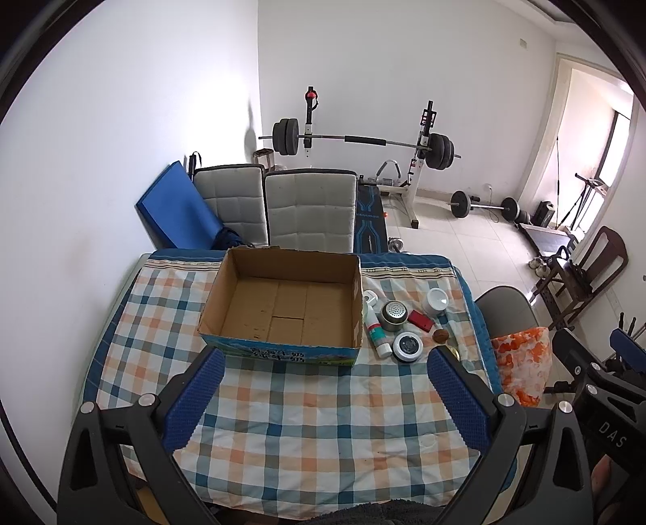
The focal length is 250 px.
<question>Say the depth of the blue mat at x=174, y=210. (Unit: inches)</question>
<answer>33.2 in</answer>
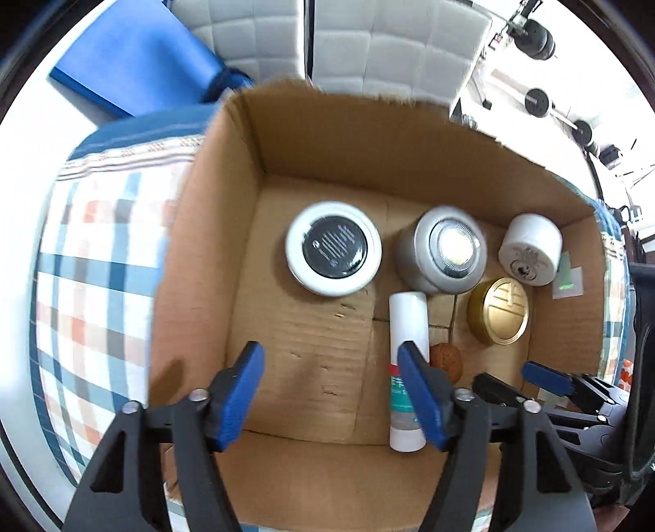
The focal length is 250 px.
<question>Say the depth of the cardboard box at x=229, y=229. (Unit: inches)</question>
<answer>6.2 in</answer>
